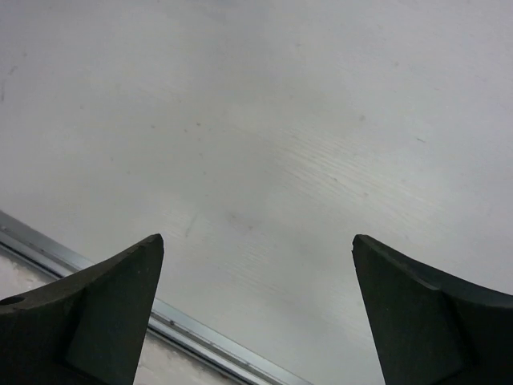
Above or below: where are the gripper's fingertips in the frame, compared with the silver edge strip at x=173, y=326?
The gripper's fingertips appear above the silver edge strip at x=173, y=326 in the frame.
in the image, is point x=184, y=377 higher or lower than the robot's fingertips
In the image, point x=184, y=377 appears lower than the robot's fingertips.
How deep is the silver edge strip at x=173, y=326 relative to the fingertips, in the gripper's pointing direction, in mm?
The silver edge strip at x=173, y=326 is 37 millimeters ahead.
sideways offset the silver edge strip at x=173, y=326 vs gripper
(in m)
About 0.090 meters to the left.
